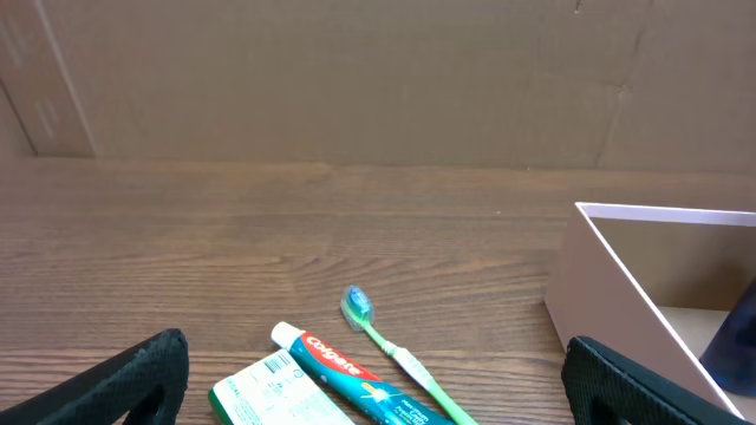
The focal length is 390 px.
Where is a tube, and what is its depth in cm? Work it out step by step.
Location: (386, 405)
Opposite edges: (349, 399), (367, 370)
Span in pixels = √((367 - 349)² + (399 - 370)²) = 34 px
Actual span ≈ 2.2 cm
Distance = focal length × actual span / span in pixels = 390 × 2.2 / 34 = 25.2 cm
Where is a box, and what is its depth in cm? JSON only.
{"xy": [655, 273], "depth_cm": 33.4}
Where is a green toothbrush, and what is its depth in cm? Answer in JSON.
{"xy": [358, 311], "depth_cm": 31.8}
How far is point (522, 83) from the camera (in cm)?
55.7
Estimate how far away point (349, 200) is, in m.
0.516
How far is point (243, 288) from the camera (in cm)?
36.2
